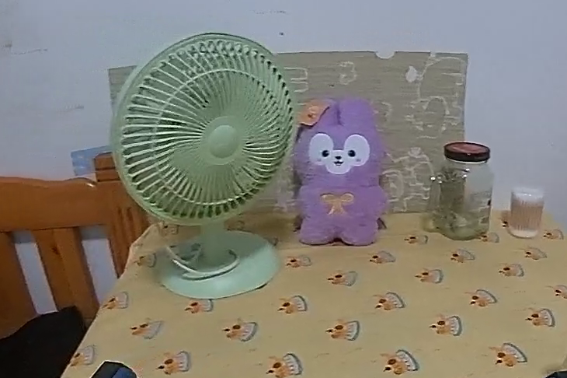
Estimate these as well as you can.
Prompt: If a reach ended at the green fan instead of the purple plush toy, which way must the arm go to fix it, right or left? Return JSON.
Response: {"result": "right"}

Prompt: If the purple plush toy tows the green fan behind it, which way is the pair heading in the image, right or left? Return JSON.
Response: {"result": "right"}

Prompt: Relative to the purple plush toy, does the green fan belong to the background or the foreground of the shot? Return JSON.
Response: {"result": "the foreground"}

